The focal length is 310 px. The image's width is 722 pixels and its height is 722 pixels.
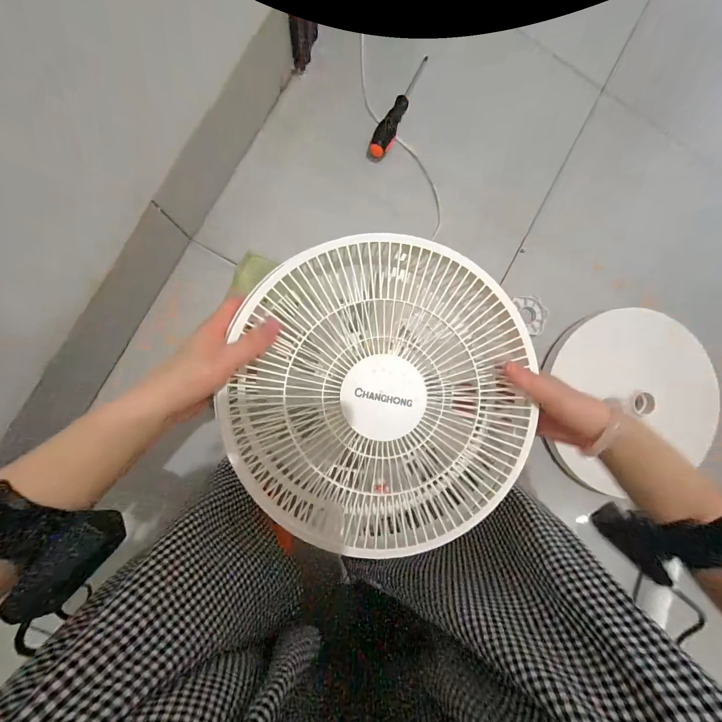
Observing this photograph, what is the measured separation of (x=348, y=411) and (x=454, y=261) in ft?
0.565

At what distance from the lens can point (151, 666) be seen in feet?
0.602

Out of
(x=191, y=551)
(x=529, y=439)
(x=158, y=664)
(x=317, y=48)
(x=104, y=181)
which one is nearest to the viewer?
(x=158, y=664)

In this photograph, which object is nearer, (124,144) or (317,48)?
(124,144)

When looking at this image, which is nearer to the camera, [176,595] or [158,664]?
[158,664]

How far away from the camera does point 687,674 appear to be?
171 millimetres

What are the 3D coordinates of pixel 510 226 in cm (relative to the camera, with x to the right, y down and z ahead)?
(26.9, -24.3, 56.9)

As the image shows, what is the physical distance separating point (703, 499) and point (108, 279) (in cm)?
62.8

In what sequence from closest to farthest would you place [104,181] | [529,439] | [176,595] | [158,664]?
[158,664] → [176,595] → [529,439] → [104,181]

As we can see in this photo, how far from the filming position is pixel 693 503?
0.840 feet

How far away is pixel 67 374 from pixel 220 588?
1.015ft

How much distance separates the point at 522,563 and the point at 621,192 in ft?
2.318

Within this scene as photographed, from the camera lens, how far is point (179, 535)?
10.53 inches

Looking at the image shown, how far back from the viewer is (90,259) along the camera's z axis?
1.121 ft

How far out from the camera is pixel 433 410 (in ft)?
0.962

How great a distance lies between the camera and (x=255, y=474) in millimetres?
294

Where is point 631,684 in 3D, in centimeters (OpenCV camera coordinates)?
(15.5, 18.6, 18.1)

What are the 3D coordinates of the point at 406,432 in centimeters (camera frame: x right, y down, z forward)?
(4.2, 6.6, 29.0)

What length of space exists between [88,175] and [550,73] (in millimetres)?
665

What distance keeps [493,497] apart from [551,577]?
7.1 centimetres

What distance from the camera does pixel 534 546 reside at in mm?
276

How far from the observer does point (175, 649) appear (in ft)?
0.660

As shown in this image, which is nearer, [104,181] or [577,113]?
[104,181]
